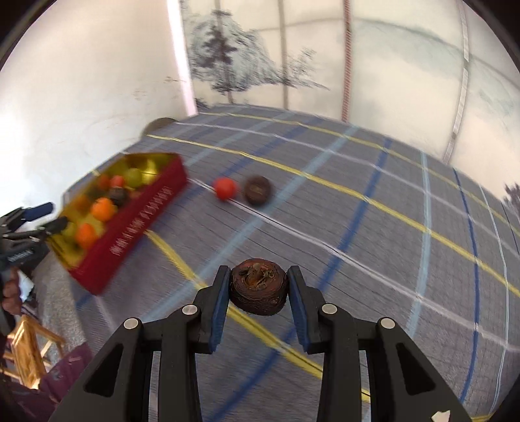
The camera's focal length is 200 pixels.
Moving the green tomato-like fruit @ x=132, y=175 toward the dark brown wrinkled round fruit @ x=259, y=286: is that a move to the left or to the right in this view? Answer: right
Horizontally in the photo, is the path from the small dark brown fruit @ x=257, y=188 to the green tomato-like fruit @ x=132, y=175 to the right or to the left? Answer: left
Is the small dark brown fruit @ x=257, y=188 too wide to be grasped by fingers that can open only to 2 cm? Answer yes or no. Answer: yes
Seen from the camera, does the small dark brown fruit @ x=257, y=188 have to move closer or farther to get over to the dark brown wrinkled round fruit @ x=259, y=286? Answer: closer
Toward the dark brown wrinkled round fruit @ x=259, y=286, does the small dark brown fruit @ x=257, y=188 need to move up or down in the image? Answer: down
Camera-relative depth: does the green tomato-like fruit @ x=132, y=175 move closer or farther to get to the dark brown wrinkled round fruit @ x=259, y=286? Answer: closer
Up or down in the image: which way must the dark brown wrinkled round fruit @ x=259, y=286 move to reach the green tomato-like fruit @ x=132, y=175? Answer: up
